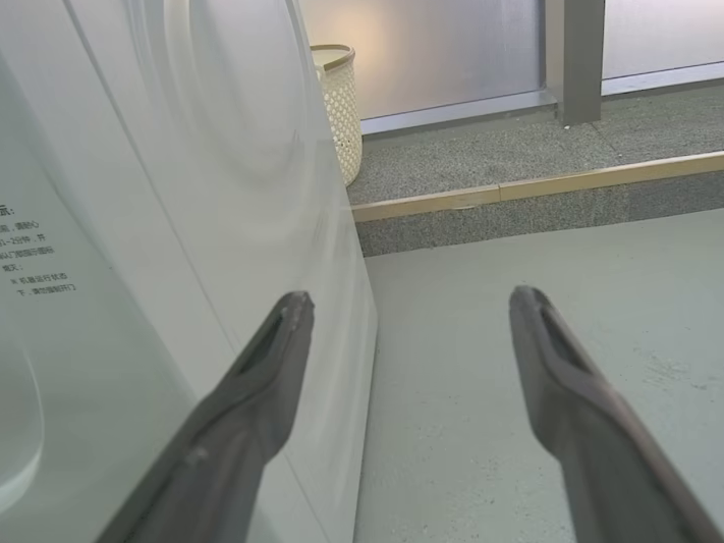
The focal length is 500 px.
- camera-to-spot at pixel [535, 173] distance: 96.9 centimeters
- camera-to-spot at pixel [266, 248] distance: 42.6 centimeters
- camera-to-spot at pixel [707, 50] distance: 108.7 centimeters
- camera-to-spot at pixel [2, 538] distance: 41.2 centimeters
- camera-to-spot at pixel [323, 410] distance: 53.3 centimeters
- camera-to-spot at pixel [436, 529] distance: 58.9 centimeters
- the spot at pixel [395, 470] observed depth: 66.2 centimeters
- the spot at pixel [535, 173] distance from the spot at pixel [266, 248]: 71.3 centimeters
